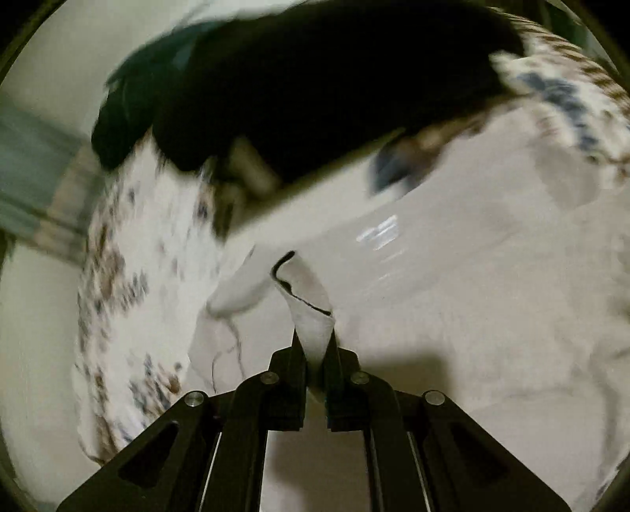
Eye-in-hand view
### i need the depth for point (423, 178)
(Unit: centimeters) Roughly is fine. Format: JSON
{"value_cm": 17}

### Range to point (327, 186)? (Unit: centimeters) Roughly is fine. Format: JSON
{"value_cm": 21}

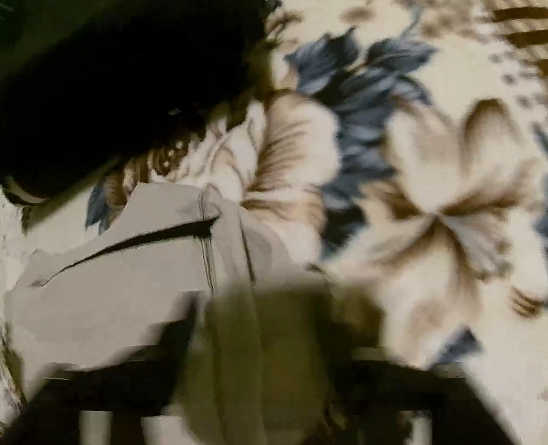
### i need the depth for point (397, 70)
(Unit: centimeters) Roughly is fine. Format: JSON
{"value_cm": 17}

### Range to point (169, 140)? (Unit: centimeters) Roughly is fine. Format: JSON
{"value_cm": 22}

